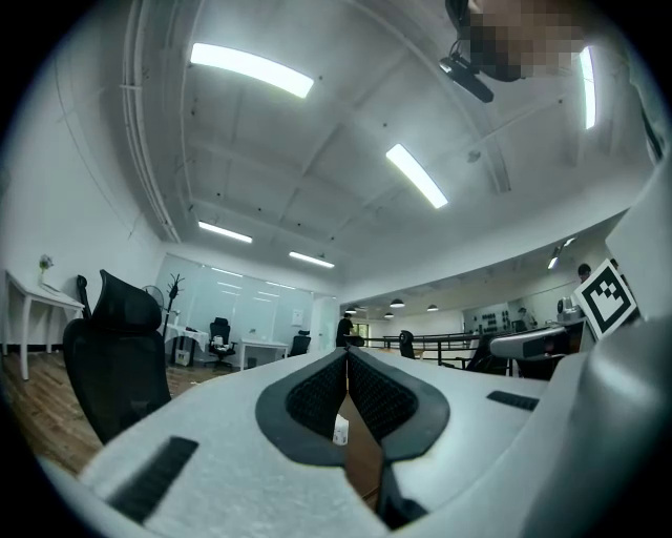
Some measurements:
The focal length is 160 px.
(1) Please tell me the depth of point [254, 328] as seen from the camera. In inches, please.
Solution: Roughly 139.8 in from the viewpoint.
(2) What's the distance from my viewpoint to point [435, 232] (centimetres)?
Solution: Estimated at 313.5 cm.
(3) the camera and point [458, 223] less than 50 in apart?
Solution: No.
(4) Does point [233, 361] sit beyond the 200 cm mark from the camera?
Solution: Yes.
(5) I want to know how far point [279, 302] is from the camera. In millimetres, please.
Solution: About 4141 mm from the camera.
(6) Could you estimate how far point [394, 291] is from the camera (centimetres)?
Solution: That's 368.1 cm.
